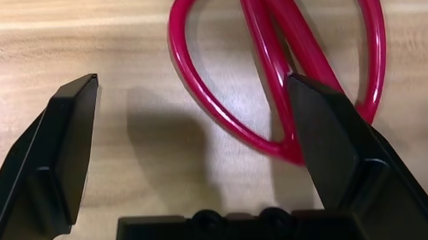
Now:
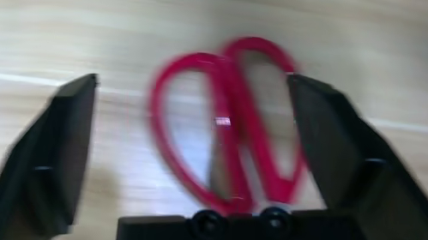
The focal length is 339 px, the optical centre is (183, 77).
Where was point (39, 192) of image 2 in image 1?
on the gripper
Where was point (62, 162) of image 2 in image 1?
on the gripper
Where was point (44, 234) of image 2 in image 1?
on the gripper
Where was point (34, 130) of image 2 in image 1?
on the gripper
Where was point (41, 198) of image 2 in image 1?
on the gripper
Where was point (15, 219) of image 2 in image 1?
on the gripper
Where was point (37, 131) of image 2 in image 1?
on the gripper
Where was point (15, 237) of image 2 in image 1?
on the gripper
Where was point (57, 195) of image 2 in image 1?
on the gripper
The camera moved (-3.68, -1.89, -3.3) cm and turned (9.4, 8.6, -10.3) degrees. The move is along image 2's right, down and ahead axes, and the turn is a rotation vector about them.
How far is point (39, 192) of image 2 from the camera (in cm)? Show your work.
In image 1: it moves with the camera, so can't triangulate
Depth by eye ≈ 7.8 cm
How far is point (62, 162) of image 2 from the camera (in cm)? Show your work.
In image 1: it moves with the camera, so can't triangulate
Depth by eye ≈ 8.1 cm
